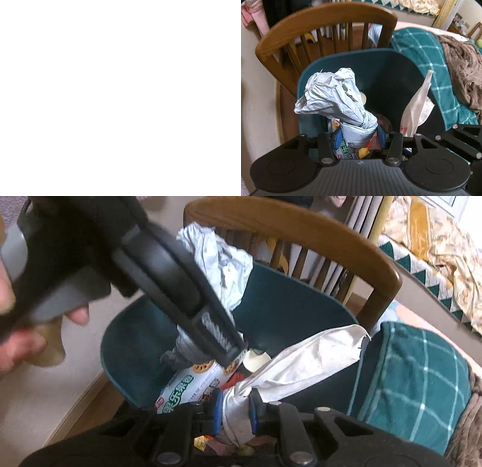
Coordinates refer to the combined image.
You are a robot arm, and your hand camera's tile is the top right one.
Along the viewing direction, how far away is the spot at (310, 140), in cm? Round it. Roughly 9 cm
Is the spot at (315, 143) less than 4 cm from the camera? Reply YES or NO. NO
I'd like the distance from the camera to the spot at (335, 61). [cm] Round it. Roughly 20 cm
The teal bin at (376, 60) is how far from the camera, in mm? Roughly 230 mm
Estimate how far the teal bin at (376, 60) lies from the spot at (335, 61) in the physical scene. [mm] Roughly 89 mm
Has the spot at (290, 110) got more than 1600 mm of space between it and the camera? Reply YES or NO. NO
